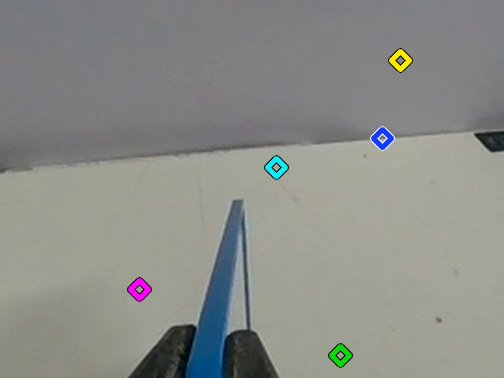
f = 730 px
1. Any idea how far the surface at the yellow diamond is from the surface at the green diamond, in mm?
It comes to 316 mm.
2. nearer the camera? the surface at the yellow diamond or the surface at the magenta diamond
Looks like the surface at the magenta diamond.
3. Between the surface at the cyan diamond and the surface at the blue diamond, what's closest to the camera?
The nearer one is the surface at the cyan diamond.
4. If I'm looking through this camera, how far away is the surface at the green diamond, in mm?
Approximately 541 mm.
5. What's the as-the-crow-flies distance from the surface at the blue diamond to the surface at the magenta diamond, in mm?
I'd say 395 mm.
